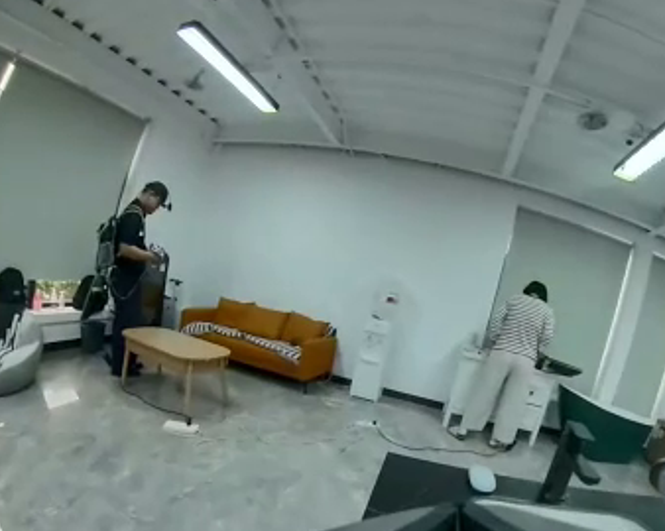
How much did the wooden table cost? Can't tell from the photo
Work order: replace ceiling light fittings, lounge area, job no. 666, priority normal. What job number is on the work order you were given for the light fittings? The job number on the work order is 666.
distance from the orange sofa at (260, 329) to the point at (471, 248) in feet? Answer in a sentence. The distance from the orange sofa at (260, 329) to the point at (471, 248) is 8.1 ft.
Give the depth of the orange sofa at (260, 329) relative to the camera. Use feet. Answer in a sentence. The z-distance from the camera to the orange sofa at (260, 329) is 11.2 ft.
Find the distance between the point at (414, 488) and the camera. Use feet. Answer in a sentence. As far as I can tell, the point at (414, 488) is 1.4 ft from the camera.
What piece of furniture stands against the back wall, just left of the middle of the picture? An orange sofa
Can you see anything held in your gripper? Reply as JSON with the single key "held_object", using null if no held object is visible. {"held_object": null}
